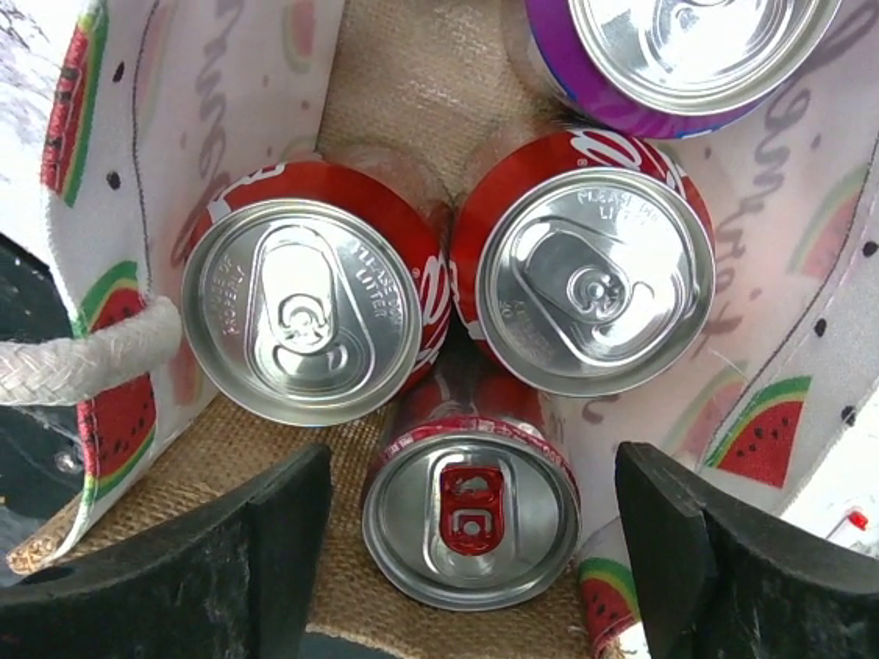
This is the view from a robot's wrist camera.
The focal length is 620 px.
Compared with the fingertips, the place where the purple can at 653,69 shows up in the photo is higher.
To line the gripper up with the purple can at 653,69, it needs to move 37mm to the right.
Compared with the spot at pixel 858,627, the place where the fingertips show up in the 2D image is higher.
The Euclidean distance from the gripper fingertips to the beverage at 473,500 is 14mm.
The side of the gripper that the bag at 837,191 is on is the right.
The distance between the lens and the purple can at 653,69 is 118mm.
